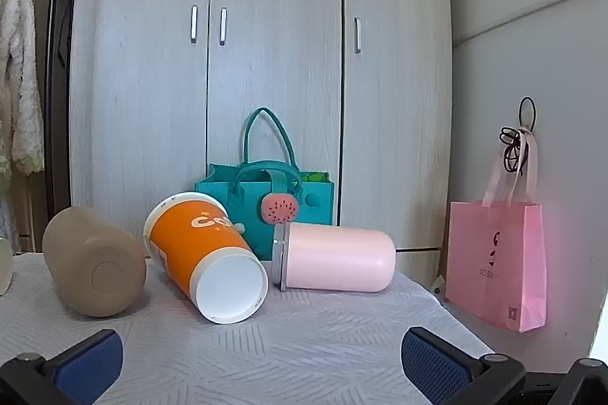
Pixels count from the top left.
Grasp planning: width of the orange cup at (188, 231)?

Approximately 0.064 metres.

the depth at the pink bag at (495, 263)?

Approximately 0.839 metres.

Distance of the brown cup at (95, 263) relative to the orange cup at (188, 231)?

Approximately 0.084 metres.

